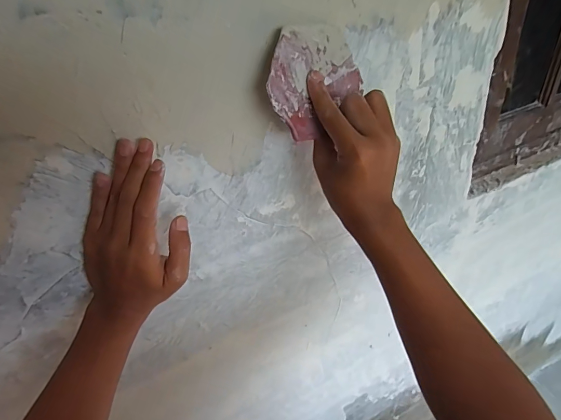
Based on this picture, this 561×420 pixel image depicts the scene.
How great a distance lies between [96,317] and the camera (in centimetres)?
33.8

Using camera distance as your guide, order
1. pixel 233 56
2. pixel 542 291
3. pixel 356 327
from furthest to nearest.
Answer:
pixel 542 291 → pixel 356 327 → pixel 233 56

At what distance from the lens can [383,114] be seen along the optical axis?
324 millimetres

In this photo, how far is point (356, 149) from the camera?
30.5 centimetres

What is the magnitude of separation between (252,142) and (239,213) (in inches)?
3.32

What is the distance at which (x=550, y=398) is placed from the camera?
4.544ft

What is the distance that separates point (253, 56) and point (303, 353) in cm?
49.1

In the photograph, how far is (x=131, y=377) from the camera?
0.460m

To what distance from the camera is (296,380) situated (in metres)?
0.666

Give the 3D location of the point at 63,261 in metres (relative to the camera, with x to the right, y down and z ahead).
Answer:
(-0.203, 0.048, 0.345)

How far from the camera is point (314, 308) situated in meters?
0.569

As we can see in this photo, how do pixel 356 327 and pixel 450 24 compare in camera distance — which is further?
pixel 356 327

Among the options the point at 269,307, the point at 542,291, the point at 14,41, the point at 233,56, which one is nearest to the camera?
the point at 14,41

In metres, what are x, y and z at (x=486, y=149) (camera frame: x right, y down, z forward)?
(0.343, -0.101, 0.613)

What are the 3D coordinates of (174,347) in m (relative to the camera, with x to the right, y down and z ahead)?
(-0.137, 0.177, 0.474)

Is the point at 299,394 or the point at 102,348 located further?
the point at 299,394

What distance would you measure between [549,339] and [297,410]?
3.570 ft

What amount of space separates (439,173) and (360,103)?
10.89 inches

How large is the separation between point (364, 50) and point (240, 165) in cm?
17.3

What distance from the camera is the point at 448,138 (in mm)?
505

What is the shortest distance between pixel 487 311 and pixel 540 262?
17.9 centimetres

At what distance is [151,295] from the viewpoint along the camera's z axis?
1.124 ft

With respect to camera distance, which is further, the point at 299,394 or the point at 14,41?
the point at 299,394
